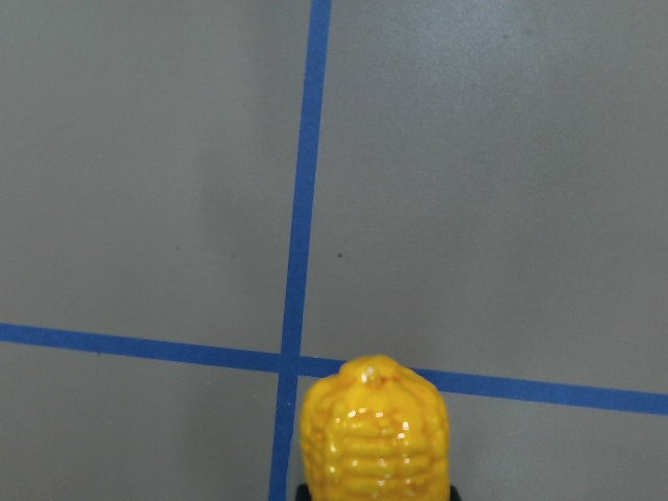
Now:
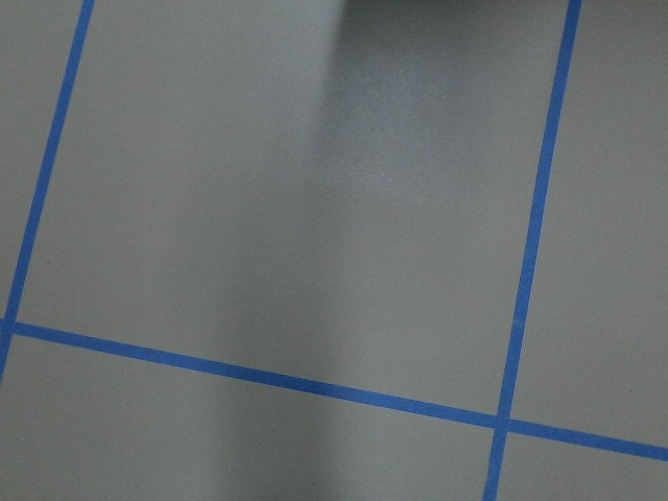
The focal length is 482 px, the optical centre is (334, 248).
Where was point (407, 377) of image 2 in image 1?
out of view
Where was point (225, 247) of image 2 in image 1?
[647, 199]
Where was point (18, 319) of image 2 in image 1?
[304, 352]
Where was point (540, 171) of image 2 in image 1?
out of view
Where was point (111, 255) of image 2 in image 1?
[444, 233]
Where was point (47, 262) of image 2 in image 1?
[338, 256]
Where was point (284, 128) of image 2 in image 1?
out of view
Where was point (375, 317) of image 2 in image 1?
out of view
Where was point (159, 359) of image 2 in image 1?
[550, 397]
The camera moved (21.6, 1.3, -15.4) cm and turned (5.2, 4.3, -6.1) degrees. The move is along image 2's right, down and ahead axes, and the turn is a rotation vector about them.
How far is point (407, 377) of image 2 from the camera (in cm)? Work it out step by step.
Same point in image 1: out of view, so can't triangulate
Depth ≈ 37.6 cm
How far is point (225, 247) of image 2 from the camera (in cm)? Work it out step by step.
Same point in image 1: (647, 199)
Lens distortion: small
With the camera's turn undone = (647, 199) rotated by (-5.2, -4.3, 6.1) degrees = (598, 274)
Parallax in x = 598 - 225 = 373 px
Pixels from centre = 598 - 334 = 264 px
Depth = (focal length · move right - pixels from centre · move ahead) / parallax = (482 · 21.6 - 264 · (-15.4)) / 373 = (10411.2 - (-4065.6)) / 373 = 14476.8 / 373 = 38.8 cm
